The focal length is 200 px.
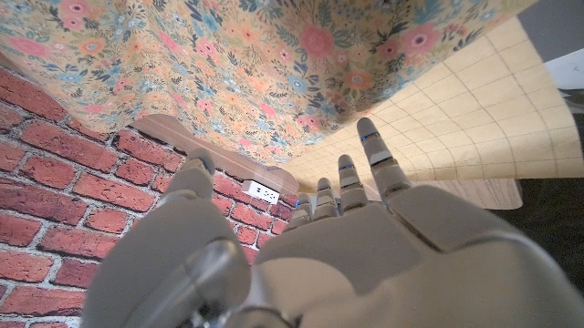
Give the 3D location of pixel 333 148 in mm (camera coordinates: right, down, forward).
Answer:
(70, -28, 310)

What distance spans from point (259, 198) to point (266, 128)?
0.540m

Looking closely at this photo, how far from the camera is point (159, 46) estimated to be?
23.4cm

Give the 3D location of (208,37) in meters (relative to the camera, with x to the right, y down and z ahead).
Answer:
(-0.072, -0.110, 0.185)

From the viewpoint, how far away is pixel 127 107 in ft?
1.062

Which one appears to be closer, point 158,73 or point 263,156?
point 158,73

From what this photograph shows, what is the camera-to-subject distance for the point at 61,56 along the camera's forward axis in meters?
0.184

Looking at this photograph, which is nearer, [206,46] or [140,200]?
[206,46]

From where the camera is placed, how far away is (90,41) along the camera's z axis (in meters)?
0.185

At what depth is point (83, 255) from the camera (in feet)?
1.772

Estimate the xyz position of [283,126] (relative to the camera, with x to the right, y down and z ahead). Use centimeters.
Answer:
(-0.6, -5.3, 27.0)

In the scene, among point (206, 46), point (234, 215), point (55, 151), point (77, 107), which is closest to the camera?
point (206, 46)

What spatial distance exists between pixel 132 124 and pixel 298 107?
592 mm

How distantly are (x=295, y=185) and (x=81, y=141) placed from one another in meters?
0.597

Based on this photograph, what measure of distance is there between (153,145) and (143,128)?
7.1cm

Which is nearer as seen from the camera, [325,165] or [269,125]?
[269,125]

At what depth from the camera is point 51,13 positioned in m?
0.150

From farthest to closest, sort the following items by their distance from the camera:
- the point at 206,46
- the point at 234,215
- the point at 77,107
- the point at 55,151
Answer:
the point at 234,215 > the point at 55,151 > the point at 77,107 > the point at 206,46

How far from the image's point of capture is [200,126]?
1.186 feet

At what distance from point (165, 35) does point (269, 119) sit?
13.4 centimetres

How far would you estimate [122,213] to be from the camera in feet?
1.940

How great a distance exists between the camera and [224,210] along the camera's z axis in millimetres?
781

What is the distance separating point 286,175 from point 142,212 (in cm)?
45.6
